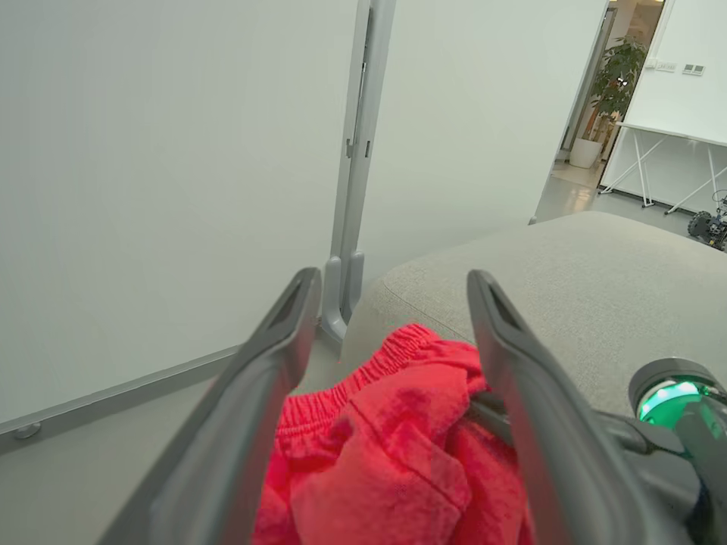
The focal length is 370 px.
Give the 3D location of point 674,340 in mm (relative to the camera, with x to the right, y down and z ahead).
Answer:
(423, 93, 471)

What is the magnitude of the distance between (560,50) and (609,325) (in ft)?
3.411

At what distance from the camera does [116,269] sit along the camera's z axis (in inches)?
22.07

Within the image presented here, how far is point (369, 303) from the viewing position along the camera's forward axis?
23.07 inches

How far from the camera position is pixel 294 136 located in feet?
2.153

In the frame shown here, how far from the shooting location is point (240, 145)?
599mm

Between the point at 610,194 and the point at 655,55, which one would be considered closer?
the point at 655,55

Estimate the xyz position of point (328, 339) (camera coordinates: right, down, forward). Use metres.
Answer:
(-0.084, 0.167, 0.941)

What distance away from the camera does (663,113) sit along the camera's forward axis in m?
3.131

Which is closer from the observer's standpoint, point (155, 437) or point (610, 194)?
point (155, 437)

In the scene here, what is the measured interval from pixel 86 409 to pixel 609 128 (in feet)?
15.882

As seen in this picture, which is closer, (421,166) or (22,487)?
(22,487)

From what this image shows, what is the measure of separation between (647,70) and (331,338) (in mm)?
4093

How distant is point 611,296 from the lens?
0.557 m

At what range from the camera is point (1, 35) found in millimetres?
372

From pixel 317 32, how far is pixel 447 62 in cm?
35.5

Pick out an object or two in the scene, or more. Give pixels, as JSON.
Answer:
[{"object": "clothing", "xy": [382, 446]}]

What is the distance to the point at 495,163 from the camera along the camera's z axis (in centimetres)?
113.0
